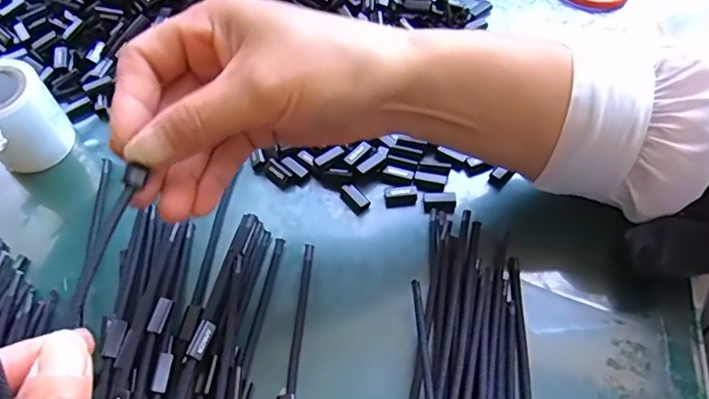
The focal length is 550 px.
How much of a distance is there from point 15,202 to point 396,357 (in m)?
0.25

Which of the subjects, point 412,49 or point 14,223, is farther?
point 14,223

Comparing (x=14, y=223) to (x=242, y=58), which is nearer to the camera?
(x=242, y=58)

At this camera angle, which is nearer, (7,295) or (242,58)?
(242,58)

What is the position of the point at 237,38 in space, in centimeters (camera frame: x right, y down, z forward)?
(-4.7, -6.5, 22.0)

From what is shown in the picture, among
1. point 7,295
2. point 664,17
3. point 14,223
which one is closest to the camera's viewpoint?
point 7,295

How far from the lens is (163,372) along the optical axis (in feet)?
0.87

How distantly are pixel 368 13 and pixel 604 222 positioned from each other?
0.21 meters

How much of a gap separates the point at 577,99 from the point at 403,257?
125 mm

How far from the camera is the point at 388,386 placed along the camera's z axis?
27.6 cm

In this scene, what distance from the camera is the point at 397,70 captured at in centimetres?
22.2

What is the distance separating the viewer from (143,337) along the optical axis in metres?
0.27

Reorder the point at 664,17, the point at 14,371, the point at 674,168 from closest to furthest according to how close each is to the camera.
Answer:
the point at 14,371
the point at 674,168
the point at 664,17

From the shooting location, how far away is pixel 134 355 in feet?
0.87

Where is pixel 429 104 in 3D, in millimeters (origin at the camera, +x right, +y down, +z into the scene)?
(33, -42, 243)

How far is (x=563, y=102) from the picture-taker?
248mm

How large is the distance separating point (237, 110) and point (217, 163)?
4.4 cm

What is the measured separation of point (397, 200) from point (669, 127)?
14.6cm

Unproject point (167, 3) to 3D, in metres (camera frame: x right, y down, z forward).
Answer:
(-0.135, -0.142, 0.395)

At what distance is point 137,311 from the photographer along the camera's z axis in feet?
0.92

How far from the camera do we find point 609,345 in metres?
0.28

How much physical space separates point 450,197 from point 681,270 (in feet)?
0.41

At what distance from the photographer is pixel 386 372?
0.28 m
